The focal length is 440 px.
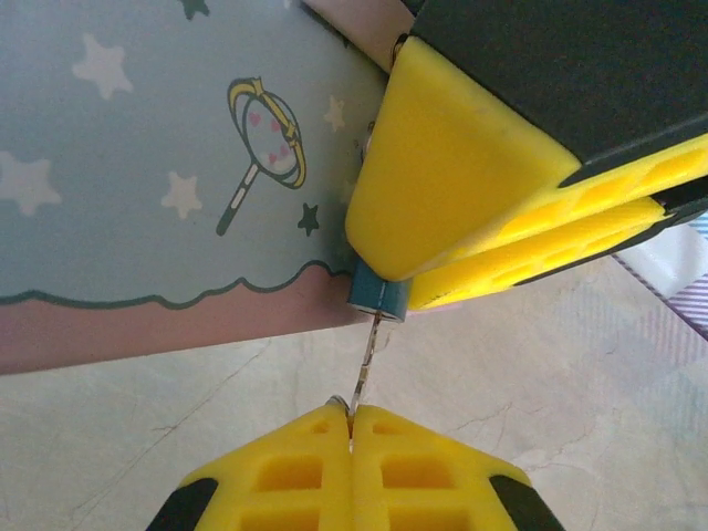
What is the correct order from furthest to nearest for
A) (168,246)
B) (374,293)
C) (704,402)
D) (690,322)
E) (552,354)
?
1. (690,322)
2. (704,402)
3. (552,354)
4. (374,293)
5. (168,246)

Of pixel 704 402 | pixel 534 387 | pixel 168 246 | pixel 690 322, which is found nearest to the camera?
pixel 168 246

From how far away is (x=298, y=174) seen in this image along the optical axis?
0.078 m

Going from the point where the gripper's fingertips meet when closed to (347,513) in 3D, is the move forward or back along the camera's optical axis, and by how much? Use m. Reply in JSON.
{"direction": "back", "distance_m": 0.036}

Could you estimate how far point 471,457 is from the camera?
0.069 m

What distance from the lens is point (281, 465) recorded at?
7.2 centimetres

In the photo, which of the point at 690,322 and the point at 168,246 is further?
the point at 690,322

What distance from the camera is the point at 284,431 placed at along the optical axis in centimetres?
7.9

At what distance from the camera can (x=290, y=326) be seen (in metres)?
0.086

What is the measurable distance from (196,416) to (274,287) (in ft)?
0.374

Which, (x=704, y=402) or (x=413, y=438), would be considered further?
(x=704, y=402)

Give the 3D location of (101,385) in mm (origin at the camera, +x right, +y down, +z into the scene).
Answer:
(-91, 44, 158)

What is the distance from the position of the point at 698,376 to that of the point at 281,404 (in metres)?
0.462

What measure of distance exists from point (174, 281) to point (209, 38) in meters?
0.035

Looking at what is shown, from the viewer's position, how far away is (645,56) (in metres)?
0.057

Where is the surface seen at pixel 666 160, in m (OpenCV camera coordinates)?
(0.047, -0.016, 0.064)

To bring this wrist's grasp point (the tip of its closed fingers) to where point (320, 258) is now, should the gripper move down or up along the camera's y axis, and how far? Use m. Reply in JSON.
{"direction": "up", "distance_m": 0.037}

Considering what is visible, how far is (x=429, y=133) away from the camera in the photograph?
6.6 cm

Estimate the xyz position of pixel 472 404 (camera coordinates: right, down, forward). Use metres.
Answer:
(0.072, 0.079, 0.249)

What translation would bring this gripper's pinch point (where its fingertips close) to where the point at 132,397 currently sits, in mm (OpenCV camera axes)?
(-81, 14, 68)

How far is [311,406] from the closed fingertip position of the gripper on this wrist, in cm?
10.9

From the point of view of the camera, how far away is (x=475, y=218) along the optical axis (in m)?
0.065

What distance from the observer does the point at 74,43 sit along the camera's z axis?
0.159ft

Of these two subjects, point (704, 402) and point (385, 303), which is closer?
point (385, 303)

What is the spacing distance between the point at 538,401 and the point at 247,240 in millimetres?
269

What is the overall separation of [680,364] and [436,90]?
514 millimetres

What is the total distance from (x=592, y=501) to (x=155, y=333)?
0.276 meters
